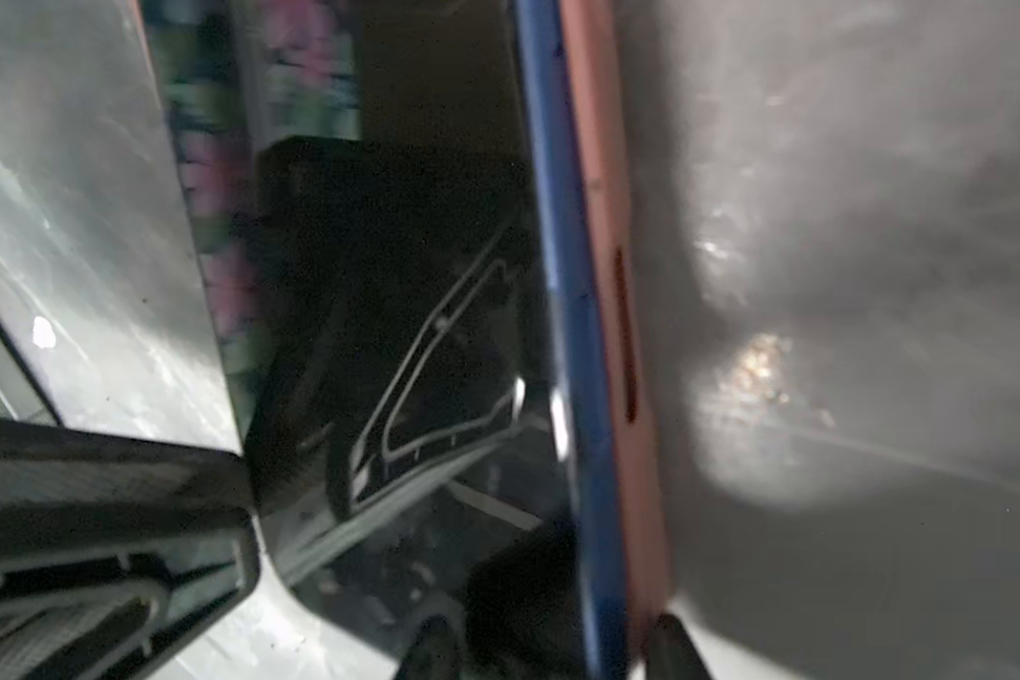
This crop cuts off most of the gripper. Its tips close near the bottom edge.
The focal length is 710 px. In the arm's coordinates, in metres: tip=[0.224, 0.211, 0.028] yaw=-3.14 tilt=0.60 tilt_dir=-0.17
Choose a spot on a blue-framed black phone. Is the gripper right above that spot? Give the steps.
Blue-framed black phone: pixel (396, 293)
Going straight down, the gripper lands at: (535, 648)
Offset right in the image ~ -0.025 m
Offset up in the image ~ 0.042 m
Image right, in the arm's axes = (cos(yaw), sin(yaw)) = (cos(-3.14), sin(-3.14)) = (-1.000, -0.002)
Image up, in the arm's axes = (-sin(yaw), cos(yaw)) = (0.002, -1.000)
Move = offset right * image right + offset up * image up = -0.025 * (-1.000, -0.002) + 0.042 * (0.002, -1.000) = (0.025, -0.042) m
New position = tip + move = (0.224, 0.211) + (0.025, -0.042) = (0.249, 0.169) m
Length of the move = sqrt(0.025**2 + (-0.042)**2) = 0.049 m
Lined up (within 0.02 m)? 0.049 >= 0.02, so no
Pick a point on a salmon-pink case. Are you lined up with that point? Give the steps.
Salmon-pink case: pixel (590, 76)
Going straight down, the gripper lands at: (535, 648)
Offset right in the image ~ 0.001 m
Offset up in the image ~ 0.070 m
Image right, in the arm's axes = (cos(yaw), sin(yaw)) = (cos(-3.14), sin(-3.14)) = (-1.000, -0.002)
Image up, in the arm's axes = (-sin(yaw), cos(yaw)) = (0.002, -1.000)
Move = offset right * image right + offset up * image up = 0.001 * (-1.000, -0.002) + 0.070 * (0.002, -1.000) = (-0.001, -0.070) m
New position = tip + move = (0.224, 0.211) + (-0.001, -0.070) = (0.223, 0.141) m
Length of the move = sqrt((-0.001)**2 + (-0.070)**2) = 0.070 m
Lined up (within 0.02 m)? 0.070 >= 0.02, so no
